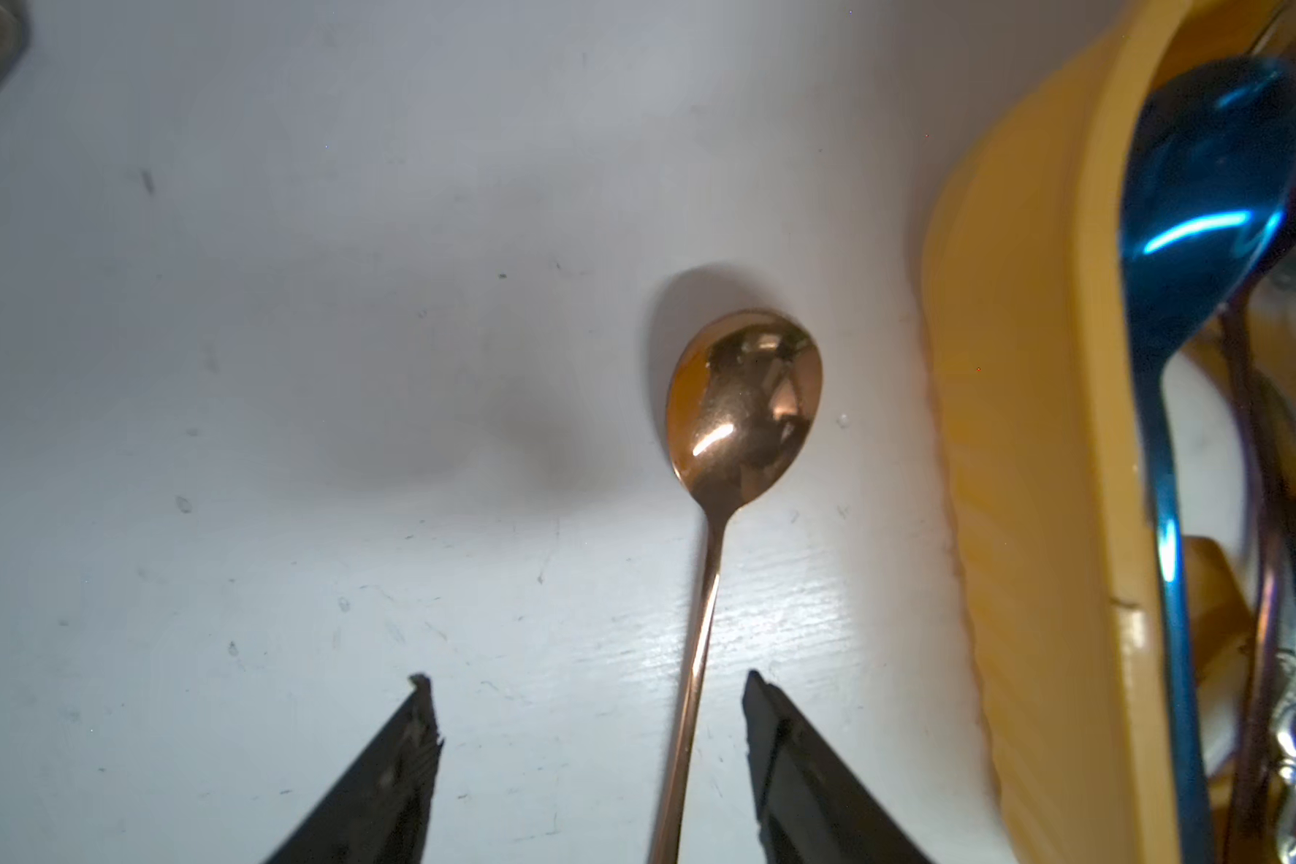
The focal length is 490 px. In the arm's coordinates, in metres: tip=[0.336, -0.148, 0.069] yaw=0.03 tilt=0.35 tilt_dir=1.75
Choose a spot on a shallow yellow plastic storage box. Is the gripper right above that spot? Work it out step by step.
Shallow yellow plastic storage box: at (1055, 436)
Spot straight below the gripper: (602, 579)
Gap right in the picture ≈ 0.082 m
Gap up in the picture ≈ 0.049 m
Picture right, in the arm's axes = (cos(yaw), sin(yaw)) = (cos(0.03), sin(0.03)) = (1.000, 0.030)
Picture up, in the arm's axes = (-sin(yaw), cos(yaw)) = (-0.030, 1.000)
Move = gap right * picture right + gap up * picture up = 0.082 * (1.000, 0.030) + 0.049 * (-0.030, 1.000) = (0.081, 0.051) m
New position = tip + move = (0.336, -0.148) + (0.081, 0.051) = (0.417, -0.097) m
Length of the move = sqrt(0.081^2 + 0.051^2) = 0.096 m
Lined up (within 0.02 m)? 0.096 >= 0.02, so no
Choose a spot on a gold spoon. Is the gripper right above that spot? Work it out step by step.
Gold spoon: at (748, 378)
Spot straight below the gripper: (602, 579)
Gap right in the picture ≈ 0.037 m
Gap up in the picture ≈ 0.058 m
Picture right, in the arm's axes = (cos(yaw), sin(yaw)) = (cos(0.03), sin(0.03)) = (1.000, 0.030)
Picture up, in the arm's axes = (-sin(yaw), cos(yaw)) = (-0.030, 1.000)
Move = gap right * picture right + gap up * picture up = 0.037 * (1.000, 0.030) + 0.058 * (-0.030, 1.000) = (0.035, 0.059) m
New position = tip + move = (0.336, -0.148) + (0.035, 0.059) = (0.371, -0.089) m
Length of the move = sqrt(0.035^2 + 0.059^2) = 0.069 m
Lined up (within 0.02 m)? 0.069 >= 0.02, so no
